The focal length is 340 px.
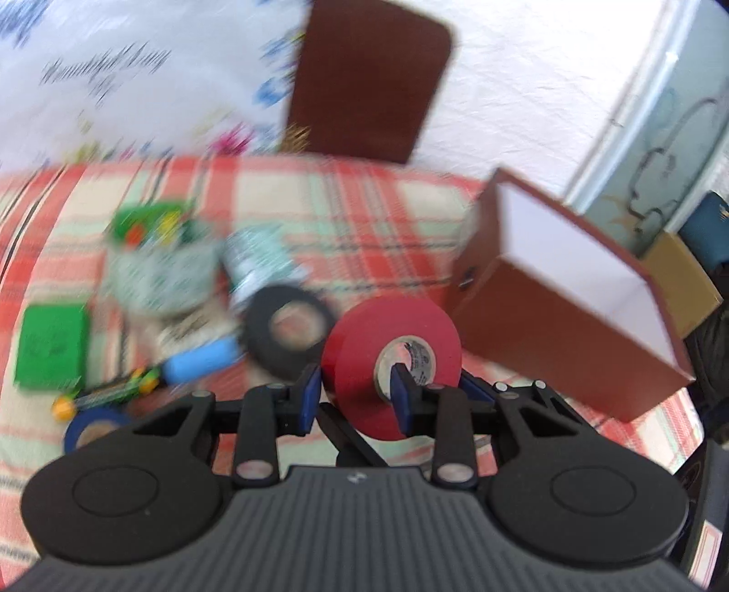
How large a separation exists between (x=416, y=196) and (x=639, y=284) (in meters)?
0.325

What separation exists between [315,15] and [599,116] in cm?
60.9

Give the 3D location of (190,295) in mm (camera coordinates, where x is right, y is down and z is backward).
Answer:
(-105, 1, -202)

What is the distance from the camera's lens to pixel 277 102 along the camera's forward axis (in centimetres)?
35.1

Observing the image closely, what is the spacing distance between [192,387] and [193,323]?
0.040 m

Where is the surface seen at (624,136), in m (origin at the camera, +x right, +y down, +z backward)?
(0.604, -0.353, -0.519)

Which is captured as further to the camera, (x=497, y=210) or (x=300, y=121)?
(x=300, y=121)

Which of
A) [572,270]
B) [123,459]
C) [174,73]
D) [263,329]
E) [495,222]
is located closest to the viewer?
[123,459]

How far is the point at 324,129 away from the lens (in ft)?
1.307

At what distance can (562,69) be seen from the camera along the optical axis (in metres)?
0.411

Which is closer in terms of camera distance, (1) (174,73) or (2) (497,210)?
(2) (497,210)

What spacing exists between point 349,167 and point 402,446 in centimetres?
32.6

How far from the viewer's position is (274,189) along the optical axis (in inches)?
13.38

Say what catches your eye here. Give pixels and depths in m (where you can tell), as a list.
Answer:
- green block (50, 346)
- red tape (392, 364)
- open brown box (570, 296)
- blue roll (94, 429): 0.143 m
- black tape ring (288, 329)
- plaid cloth (365, 219): 0.350 m

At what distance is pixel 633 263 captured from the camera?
324mm

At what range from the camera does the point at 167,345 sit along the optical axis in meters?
0.183

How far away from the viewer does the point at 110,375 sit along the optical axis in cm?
17.3

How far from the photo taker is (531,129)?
1.665 ft
